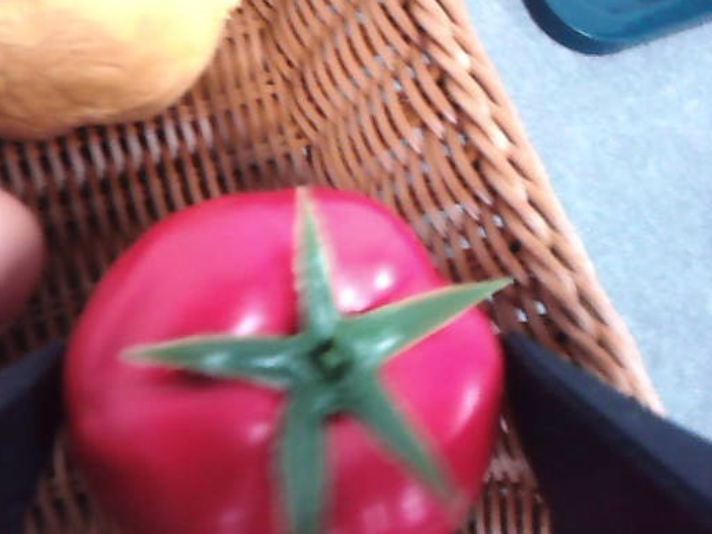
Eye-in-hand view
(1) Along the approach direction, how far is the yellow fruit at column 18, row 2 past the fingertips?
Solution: 1.3 in from the fingertips.
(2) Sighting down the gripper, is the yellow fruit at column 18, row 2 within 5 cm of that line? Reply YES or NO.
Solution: NO.
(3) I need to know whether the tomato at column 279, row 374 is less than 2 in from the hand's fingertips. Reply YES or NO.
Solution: YES.
